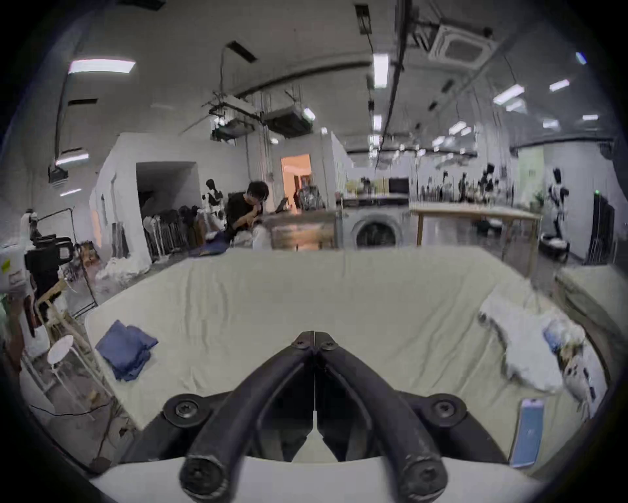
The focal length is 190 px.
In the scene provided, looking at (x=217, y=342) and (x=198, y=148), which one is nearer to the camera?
(x=217, y=342)

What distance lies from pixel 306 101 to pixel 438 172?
636.8cm

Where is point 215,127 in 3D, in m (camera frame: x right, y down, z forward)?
(-3.293, -4.128, 4.719)

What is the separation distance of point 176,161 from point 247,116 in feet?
9.788

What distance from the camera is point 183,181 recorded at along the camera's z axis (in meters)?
4.576

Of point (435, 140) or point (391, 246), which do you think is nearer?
point (391, 246)

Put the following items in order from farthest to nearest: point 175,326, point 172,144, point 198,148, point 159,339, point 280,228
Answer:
1. point 198,148
2. point 172,144
3. point 280,228
4. point 175,326
5. point 159,339

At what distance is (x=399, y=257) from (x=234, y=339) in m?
0.818

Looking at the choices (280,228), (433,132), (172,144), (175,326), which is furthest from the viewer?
(433,132)

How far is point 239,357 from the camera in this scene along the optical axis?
15.42 inches

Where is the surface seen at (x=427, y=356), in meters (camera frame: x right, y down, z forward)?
(0.257, 0.235, 0.326)

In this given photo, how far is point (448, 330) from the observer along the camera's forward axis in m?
0.375

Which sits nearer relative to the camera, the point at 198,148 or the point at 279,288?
the point at 279,288

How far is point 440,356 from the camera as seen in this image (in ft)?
1.020

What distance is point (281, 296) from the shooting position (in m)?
0.659

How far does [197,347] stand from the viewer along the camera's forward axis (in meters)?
0.410

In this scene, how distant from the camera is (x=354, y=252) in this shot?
1.044m

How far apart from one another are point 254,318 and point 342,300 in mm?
290

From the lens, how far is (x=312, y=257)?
1024 millimetres

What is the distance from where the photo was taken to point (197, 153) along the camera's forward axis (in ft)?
13.900

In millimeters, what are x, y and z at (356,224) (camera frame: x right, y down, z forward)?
(373, -238, 1586)

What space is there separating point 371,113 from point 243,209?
7.367m

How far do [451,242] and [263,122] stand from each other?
6504mm
